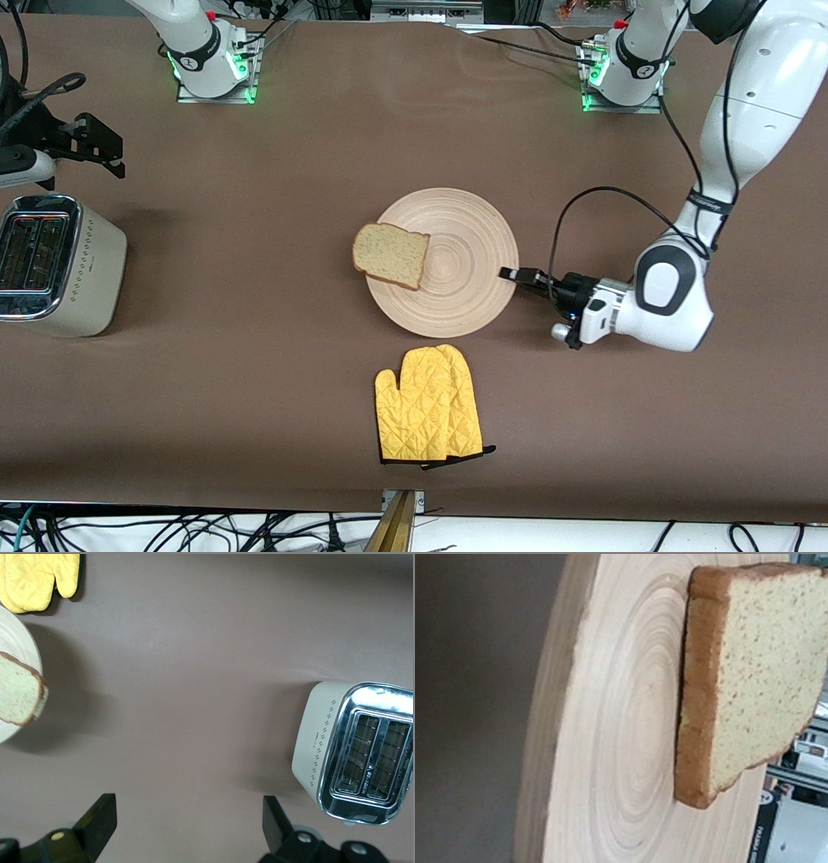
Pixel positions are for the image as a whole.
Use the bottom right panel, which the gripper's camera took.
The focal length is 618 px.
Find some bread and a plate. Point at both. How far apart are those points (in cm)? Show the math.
Bread: pixel (757, 678), depth: about 29.3 cm
Plate: pixel (630, 702), depth: about 22.7 cm
Gap across the image: about 6.7 cm
Depth gap = 29.3 - 22.7 = 6.6 cm
Total distance = sqrt(gap across the image^2 + depth gap^2) = sqrt(6.7^2 + 6.6^2) = 9.4 cm
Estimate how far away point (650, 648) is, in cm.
23.7
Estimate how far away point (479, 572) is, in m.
0.30
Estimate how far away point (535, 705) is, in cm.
14.0
